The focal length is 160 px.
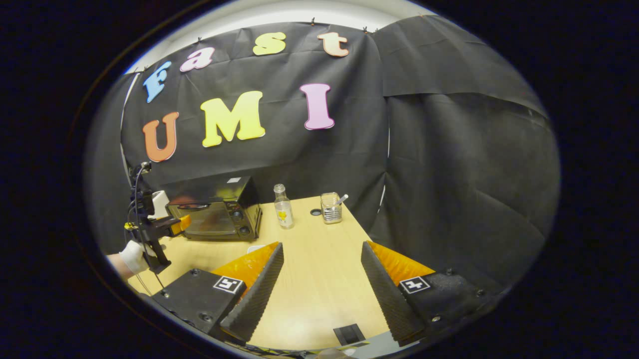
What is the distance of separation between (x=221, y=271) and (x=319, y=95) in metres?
0.862

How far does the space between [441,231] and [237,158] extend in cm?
109.4

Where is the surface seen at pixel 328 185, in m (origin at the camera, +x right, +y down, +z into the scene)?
(0.052, 0.011, 0.911)

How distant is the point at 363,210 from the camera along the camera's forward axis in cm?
105.7

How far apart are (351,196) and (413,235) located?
482 millimetres

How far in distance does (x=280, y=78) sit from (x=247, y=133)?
380 millimetres

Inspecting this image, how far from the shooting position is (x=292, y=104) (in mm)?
702

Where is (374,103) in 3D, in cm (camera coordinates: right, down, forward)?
(32.0, -53.5, 78.6)

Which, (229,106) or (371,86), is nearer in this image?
(229,106)

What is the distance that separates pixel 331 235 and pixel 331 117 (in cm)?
64.8

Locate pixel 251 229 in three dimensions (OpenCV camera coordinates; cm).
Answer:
(-23.7, 18.0, 49.6)

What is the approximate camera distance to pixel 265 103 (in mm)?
669

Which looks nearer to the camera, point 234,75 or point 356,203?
point 234,75

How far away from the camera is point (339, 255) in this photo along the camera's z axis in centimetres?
43.9

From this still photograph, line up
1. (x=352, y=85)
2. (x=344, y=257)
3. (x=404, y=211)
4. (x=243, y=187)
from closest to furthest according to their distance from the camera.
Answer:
(x=344, y=257) < (x=243, y=187) < (x=352, y=85) < (x=404, y=211)

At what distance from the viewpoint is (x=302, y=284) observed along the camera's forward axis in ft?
1.112

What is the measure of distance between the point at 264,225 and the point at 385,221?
0.835 meters

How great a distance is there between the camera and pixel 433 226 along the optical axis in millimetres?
616

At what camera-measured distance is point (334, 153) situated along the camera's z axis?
85.1 centimetres

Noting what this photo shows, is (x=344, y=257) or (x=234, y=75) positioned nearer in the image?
(x=344, y=257)

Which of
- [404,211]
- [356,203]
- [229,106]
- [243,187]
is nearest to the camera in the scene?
[243,187]

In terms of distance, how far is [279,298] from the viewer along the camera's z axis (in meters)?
0.290

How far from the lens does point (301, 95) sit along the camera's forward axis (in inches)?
27.36
